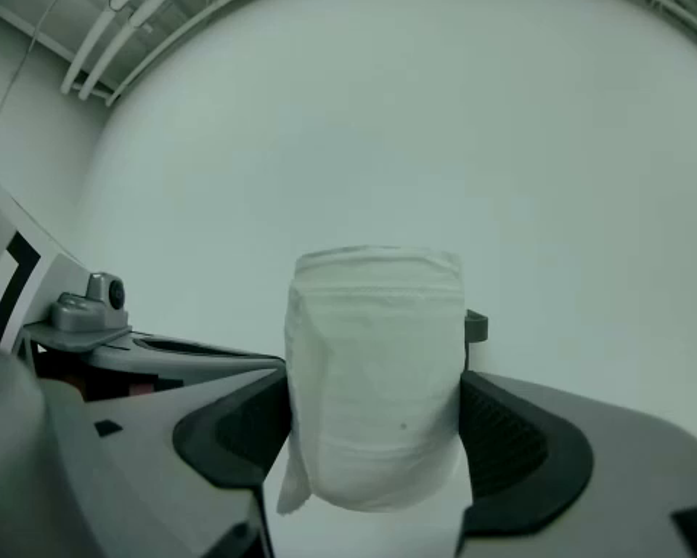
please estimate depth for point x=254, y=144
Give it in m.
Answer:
~0.397 meters
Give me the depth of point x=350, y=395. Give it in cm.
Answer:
~6.5 centimeters
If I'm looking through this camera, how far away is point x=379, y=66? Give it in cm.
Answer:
~32.7 centimeters
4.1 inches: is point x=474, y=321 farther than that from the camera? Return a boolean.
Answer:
true
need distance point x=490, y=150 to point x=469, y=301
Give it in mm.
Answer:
~233 millimeters
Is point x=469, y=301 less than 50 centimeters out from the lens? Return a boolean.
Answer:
true
